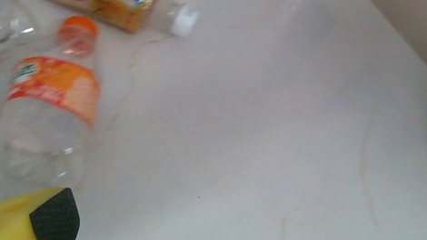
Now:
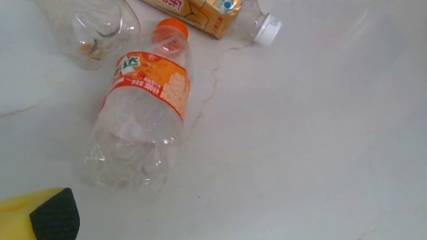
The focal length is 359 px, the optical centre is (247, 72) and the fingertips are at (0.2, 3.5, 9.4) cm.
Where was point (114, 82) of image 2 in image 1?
[8, 93]
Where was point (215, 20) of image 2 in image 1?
[126, 15]
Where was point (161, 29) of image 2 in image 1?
[65, 29]
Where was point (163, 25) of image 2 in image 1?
[67, 24]
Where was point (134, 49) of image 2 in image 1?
[33, 54]
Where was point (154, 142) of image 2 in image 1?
[56, 153]
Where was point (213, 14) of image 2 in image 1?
[122, 8]
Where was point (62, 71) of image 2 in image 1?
out of view
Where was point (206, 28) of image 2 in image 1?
[118, 23]
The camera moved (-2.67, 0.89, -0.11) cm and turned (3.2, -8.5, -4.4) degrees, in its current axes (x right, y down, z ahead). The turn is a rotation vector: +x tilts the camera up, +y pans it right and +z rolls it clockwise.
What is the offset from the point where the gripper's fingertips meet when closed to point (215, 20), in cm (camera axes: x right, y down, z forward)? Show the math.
Same point in image 1: (126, 15)
Lens distortion: small
Corrected for the turn = (126, 15) rotated by (-3.2, 8.5, 4.4) degrees = (187, 30)
Shift in x = 187 - 215 = -28 px
Pixels from centre = 187 - 247 = -60 px
Depth = (focal length * move right - pixels from centre * move ahead) / shift = (359 * (-2.67) - (-60) * (-0.11)) / (-28) = (-958.53 - 6.6) / (-28) = -965.13 / (-28) = 34.5 cm
Right of the camera = (x - centre x) * depth / focal length = (215 - 247) * 34.5 / 359 = -3.1 cm
Down from the camera = (y - centre y) * depth / focal length = (20 - 72) * 34.5 / 359 = -5.0 cm
Offset = (right, down, depth) - fingertips = (-3.1, -5.0, 34.5) - (0.2, 3.5, 9.4) = (-3.3, -8.5, 25.1) cm
If I closed now, would that point be between the fingertips? no
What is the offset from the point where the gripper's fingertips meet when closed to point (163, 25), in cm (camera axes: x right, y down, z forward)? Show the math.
Same point in image 1: (67, 24)
Lens distortion: small
Corrected for the turn = (67, 24) rotated by (-3.2, 8.5, 4.4) degrees = (133, 36)
Shift in x = 133 - 163 = -30 px
Pixels from centre = 133 - 247 = -114 px
Depth = (focal length * move right - pixels from centre * move ahead) / shift = (359 * (-2.67) - (-114) * (-0.11)) / (-30) = (-958.53 - 12.54) / (-30) = -971.07 / (-30) = 32.4 cm
Right of the camera = (x - centre x) * depth / focal length = (163 - 247) * 32.4 / 359 = -7.6 cm
Down from the camera = (y - centre y) * depth / focal length = (25 - 72) * 32.4 / 359 = -4.2 cm
Offset = (right, down, depth) - fingertips = (-7.6, -4.2, 32.4) - (0.2, 3.5, 9.4) = (-7.8, -7.7, 23.0) cm
If I closed now, would that point be between the fingertips? no
